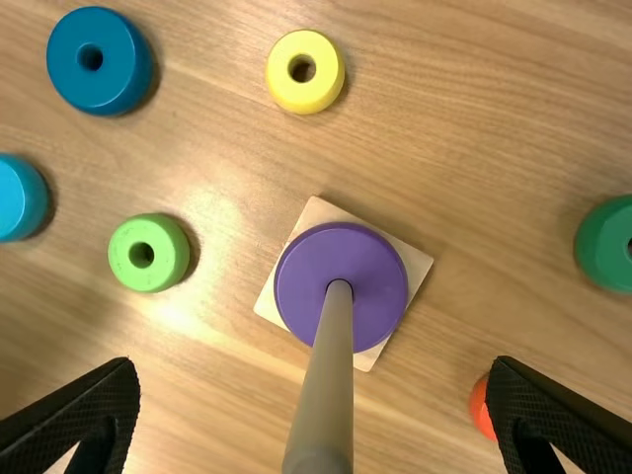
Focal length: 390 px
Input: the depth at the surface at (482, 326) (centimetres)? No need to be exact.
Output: ~25 centimetres
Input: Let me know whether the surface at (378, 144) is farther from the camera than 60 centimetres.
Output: no
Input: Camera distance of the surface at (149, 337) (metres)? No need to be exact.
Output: ~0.28 metres
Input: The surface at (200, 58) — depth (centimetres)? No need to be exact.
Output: ~25 centimetres
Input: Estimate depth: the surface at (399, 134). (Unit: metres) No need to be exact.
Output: ~0.24 metres
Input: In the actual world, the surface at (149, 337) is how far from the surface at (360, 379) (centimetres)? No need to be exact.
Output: ~15 centimetres
